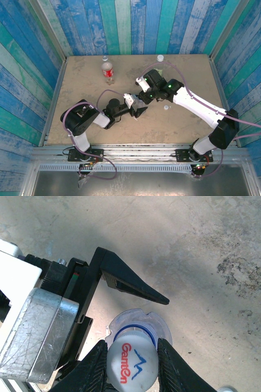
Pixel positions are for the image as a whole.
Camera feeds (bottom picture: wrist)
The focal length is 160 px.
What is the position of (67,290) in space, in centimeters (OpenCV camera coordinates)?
(-5.4, -0.2, 13.8)

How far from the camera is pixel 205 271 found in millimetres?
286

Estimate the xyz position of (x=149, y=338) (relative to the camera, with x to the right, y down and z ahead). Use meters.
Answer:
(0.012, 0.028, 0.098)

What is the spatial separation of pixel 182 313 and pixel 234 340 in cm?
9.6

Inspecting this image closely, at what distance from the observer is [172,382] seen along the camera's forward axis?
0.215 ft

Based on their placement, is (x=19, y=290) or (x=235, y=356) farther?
(x=235, y=356)

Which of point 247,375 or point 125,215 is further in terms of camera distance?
point 125,215

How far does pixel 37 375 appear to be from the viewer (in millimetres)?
70

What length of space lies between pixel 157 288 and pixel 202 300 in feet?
0.263

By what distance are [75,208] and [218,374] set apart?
0.412 metres

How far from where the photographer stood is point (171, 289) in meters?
0.288

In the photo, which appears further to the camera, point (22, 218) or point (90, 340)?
point (22, 218)

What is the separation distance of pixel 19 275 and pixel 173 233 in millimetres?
283

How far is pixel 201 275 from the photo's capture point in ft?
0.938

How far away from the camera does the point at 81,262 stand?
144mm

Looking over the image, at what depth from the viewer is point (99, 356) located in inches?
2.92

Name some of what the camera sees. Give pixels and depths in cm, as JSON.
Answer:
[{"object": "white cap", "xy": [132, 366], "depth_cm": 8.8}]

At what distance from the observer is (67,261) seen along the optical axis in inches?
12.41
